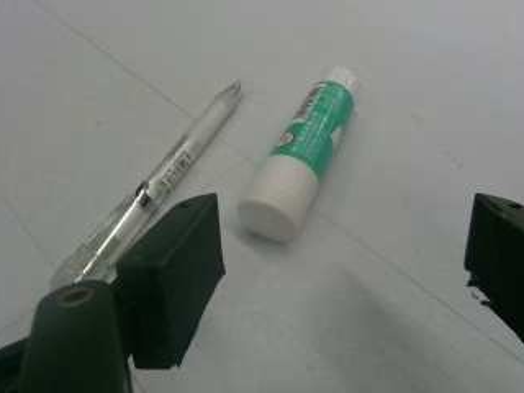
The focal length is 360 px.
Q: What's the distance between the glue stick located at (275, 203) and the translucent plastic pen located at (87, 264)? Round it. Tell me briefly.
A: Straight line: 3 in.
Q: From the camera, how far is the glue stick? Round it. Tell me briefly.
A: It's roughly 5 in from the lens.
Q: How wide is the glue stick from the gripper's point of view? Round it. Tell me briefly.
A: The glue stick: about 1 in.
